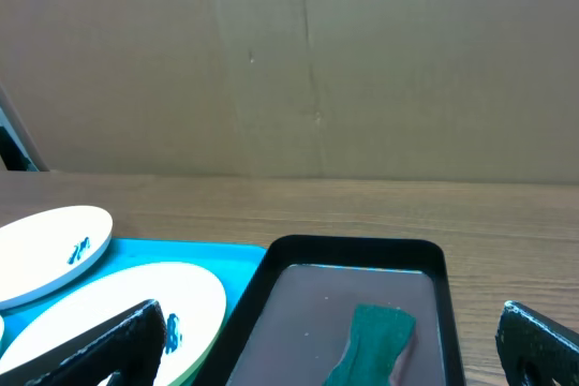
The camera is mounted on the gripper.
Using the green sponge as the anchor, say whether the black tray located at (x=262, y=347) is right or left of it in the image.
Answer:
left
Does forward motion of 30 cm put the gripper's fingertips on the near side of the point level with the black tray located at (x=262, y=347)?
Answer:
Nope
